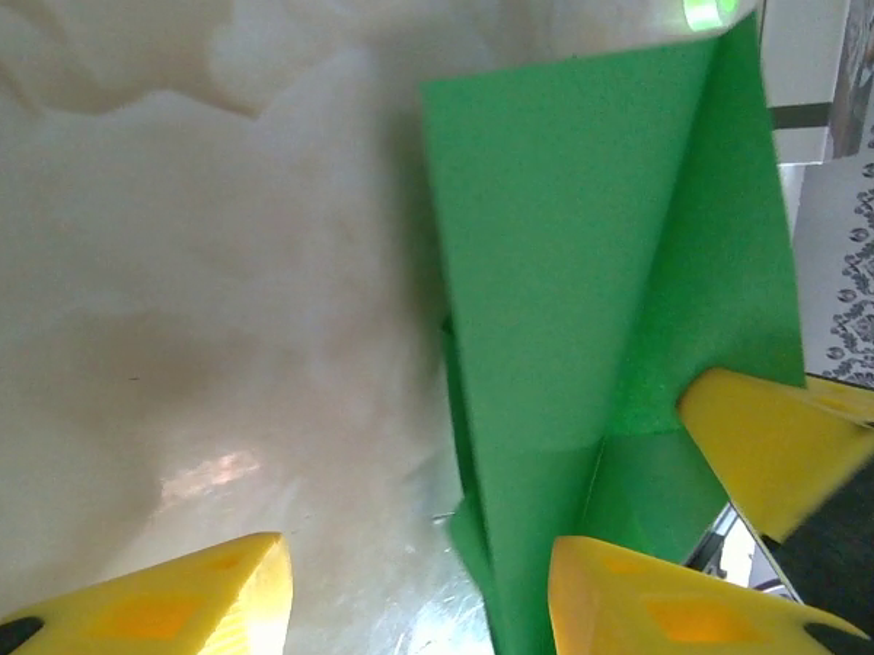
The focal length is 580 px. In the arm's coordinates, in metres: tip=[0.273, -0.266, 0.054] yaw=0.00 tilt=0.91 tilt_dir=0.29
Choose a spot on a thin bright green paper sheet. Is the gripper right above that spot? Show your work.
Thin bright green paper sheet: at (608, 192)
Going straight down, the gripper lands at: (271, 491)
Offset right in the picture: about 0.068 m
Offset up in the picture: about 0.061 m
Picture right, in the arm's axes = (cos(yaw), sin(yaw)) = (cos(0.00), sin(0.00)) = (1.000, 0.000)
Picture up, in the arm's axes = (-sin(yaw), cos(yaw)) = (0.000, 1.000)
Move = offset right * picture right + offset up * picture up = 0.068 * (1.000, 0.000) + 0.061 * (0.000, 1.000) = (0.068, 0.061) m
Target = tip + move = (0.273, -0.266) + (0.068, 0.061) = (0.341, -0.205) m
Distance to move = sqrt(0.068^2 + 0.061^2) = 0.091 m
Lined up (within 0.02 m)? 0.091 >= 0.02, so no
